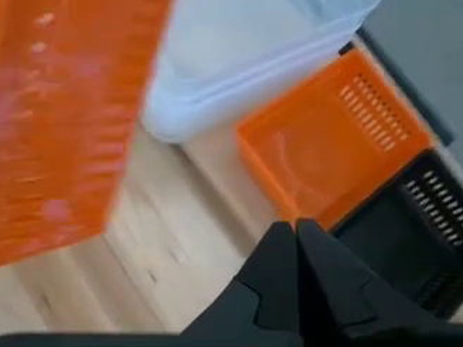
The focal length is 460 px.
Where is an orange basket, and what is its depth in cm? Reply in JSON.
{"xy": [339, 133], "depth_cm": 45.8}
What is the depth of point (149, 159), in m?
0.456
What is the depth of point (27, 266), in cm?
39.7
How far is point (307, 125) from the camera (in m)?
0.459
